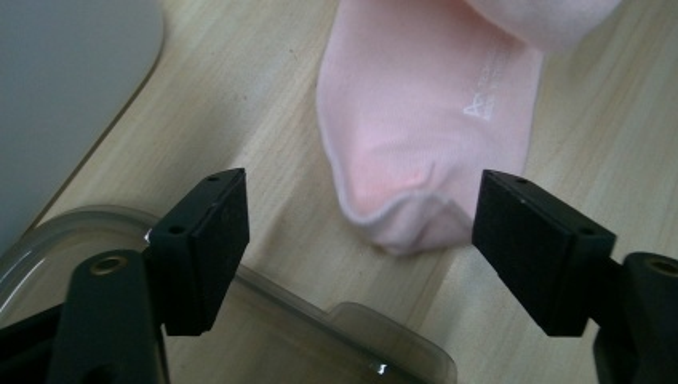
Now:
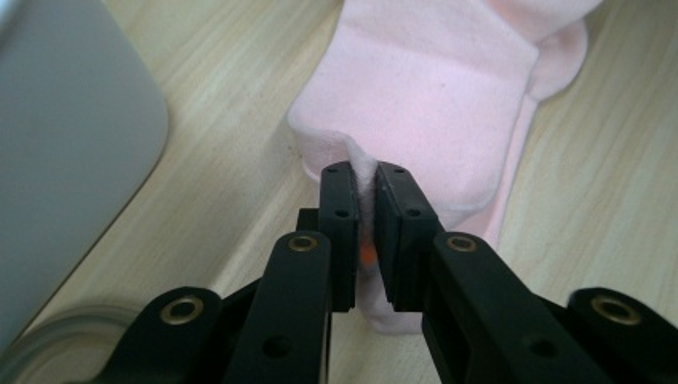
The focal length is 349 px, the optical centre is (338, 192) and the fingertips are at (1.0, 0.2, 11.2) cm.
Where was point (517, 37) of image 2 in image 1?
out of view
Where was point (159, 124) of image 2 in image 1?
[154, 26]
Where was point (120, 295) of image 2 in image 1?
[123, 198]
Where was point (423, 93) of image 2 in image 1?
out of view
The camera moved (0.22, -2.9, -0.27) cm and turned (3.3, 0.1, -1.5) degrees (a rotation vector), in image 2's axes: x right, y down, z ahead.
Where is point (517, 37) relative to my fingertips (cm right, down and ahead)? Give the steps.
Match in image 1: out of view, so can't triangulate
Depth ≈ 13.5 cm
Right of the camera = (x - centre x) × depth / focal length = (517 - 338) × 13.5 / 349 = 6.9 cm
Down from the camera = (y - centre y) × depth / focal length = (37 - 192) × 13.5 / 349 = -6.0 cm
Offset = (right, down, depth) - fingertips = (6.9, -6.0, 13.5) - (1.0, 0.2, 11.2) = (5.9, -6.2, 2.3) cm
Between the fingers? no
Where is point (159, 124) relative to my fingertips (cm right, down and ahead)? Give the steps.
Match in image 1: (154, 26)
Lens distortion: small
With the camera's turn undone = (154, 26) rotated by (-3.3, -0.1, 1.5) degrees = (162, 45)
Shift in y = 45 - 124 = -79 px
Pixels from centre = 45 - 192 = -147 px
Depth = (focal length × move down - pixels from centre × move ahead) / shift = (349 × (-2.9) - (-147) × (-0.27)) / (-79) = (-1012.1 - 39.69) / (-79) = -1051.79 / (-79) = 13.3 cm
Right of the camera = (x - centre x) × depth / focal length = (159 - 338) × 13.3 / 349 = -6.8 cm
Down from the camera = (y - centre y) × depth / focal length = (124 - 192) × 13.3 / 349 = -2.6 cm
Offset = (right, down, depth) - fingertips = (-6.8, -2.6, 13.3) - (1.0, 0.2, 11.2) = (-7.8, -2.8, 2.1) cm
Between the fingers? no
